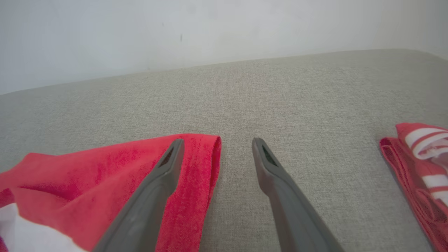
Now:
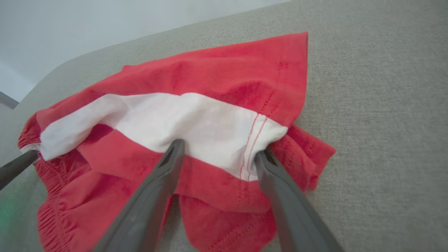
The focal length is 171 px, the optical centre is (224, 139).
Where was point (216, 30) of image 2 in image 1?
[148, 95]
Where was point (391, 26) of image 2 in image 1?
[296, 117]
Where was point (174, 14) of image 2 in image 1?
[118, 55]
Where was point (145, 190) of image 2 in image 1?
on the gripper
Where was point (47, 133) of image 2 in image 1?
out of view
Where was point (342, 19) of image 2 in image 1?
[258, 102]
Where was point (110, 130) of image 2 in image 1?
[3, 249]
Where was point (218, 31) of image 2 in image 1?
[149, 95]
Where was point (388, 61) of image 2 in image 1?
[286, 161]
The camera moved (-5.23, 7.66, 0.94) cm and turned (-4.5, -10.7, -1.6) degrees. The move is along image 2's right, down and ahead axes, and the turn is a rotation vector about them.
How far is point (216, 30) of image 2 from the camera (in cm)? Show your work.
Same point in image 1: (148, 95)
Lens distortion: small
Corrected for the turn = (148, 95) rotated by (4.5, 10.7, 1.6) degrees = (184, 82)
Parallax in y = 82 - 30 = 52 px
Pixels from centre = 82 - 139 = -57 px
Depth = (focal length * move down - pixels from centre * move ahead) / parallax = (171 * 7.66 - (-57) * 0.94) / 52 = (1309.86 - (-53.58)) / 52 = 1363.44 / 52 = 26.2 cm
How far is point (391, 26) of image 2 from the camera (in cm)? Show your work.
Same point in image 1: (296, 117)
Lens distortion: too large to triangulate
Depth ~ 16.2 cm
